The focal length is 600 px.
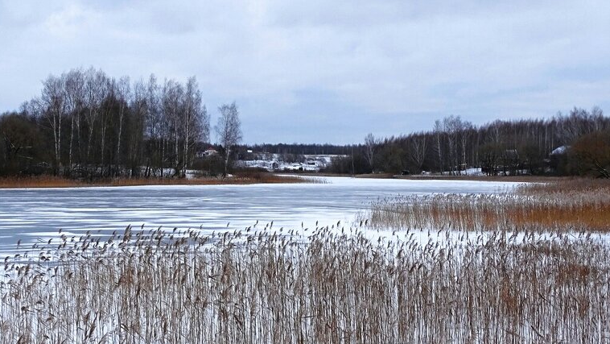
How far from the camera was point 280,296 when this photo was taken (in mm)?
6189

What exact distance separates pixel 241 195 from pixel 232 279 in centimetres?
2391

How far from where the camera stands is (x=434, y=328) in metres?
5.33

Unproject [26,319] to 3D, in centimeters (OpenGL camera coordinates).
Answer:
(-264, -140, -551)

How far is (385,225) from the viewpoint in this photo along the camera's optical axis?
15.1m

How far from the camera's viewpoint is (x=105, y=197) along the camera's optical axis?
90.0 feet

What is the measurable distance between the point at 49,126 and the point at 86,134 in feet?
9.92

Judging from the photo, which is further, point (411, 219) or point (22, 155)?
point (22, 155)

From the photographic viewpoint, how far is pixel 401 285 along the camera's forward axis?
20.6ft

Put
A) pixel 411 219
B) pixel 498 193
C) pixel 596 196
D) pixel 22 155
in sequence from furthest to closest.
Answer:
pixel 22 155
pixel 498 193
pixel 596 196
pixel 411 219

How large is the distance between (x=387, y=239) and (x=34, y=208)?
13.5 meters

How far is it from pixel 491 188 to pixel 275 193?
15947 millimetres

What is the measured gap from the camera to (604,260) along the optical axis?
829 centimetres

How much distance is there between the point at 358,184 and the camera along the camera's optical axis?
160 ft

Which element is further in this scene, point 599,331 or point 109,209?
point 109,209

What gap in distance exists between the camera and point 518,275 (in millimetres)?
6578

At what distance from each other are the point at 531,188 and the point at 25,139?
112ft

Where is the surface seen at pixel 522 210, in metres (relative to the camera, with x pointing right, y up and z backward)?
(5.80, -1.03, -16.51)

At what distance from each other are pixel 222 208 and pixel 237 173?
113 ft

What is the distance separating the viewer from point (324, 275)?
261 inches

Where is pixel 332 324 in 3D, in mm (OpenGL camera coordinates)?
(221, -1239, -4912)

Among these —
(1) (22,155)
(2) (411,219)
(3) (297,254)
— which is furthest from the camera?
(1) (22,155)

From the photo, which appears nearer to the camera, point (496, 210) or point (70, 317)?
point (70, 317)
